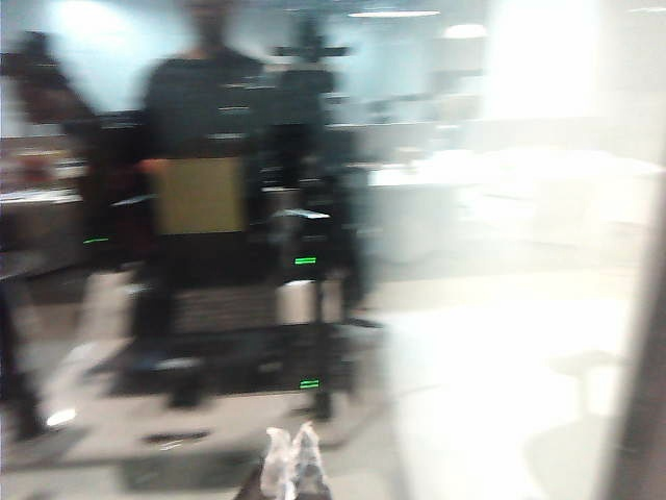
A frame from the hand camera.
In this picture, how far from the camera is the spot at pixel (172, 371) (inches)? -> 42.4 in.
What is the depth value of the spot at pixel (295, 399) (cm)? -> 109.1 cm.
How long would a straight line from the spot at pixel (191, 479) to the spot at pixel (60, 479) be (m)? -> 0.258 m.
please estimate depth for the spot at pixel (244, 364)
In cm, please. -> 114.8 cm.
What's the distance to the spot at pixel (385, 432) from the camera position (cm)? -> 102.4 cm.
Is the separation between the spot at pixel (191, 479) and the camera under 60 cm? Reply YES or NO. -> NO.
